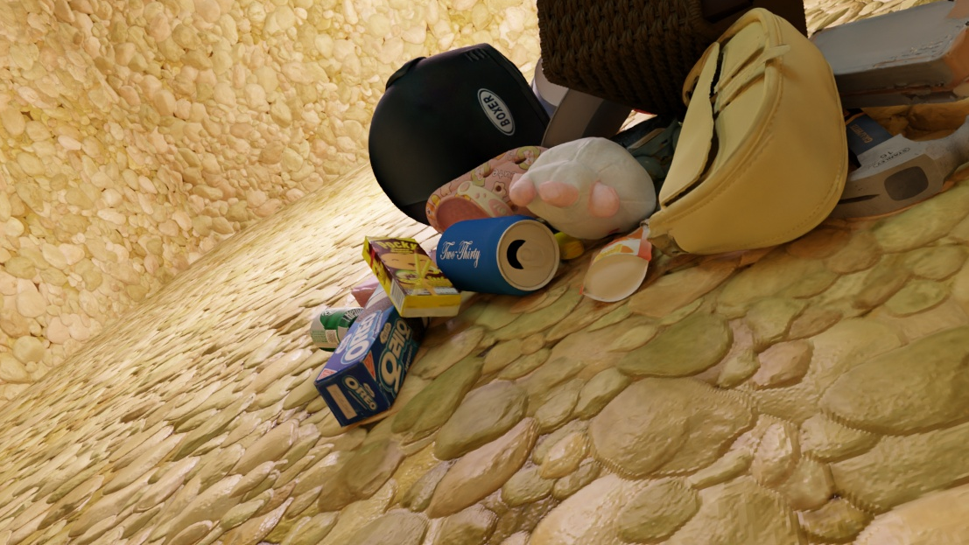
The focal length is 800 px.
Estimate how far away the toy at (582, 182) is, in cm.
77.5
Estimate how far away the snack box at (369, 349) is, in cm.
82.2
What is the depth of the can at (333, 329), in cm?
94.0
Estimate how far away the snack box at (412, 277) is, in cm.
84.7
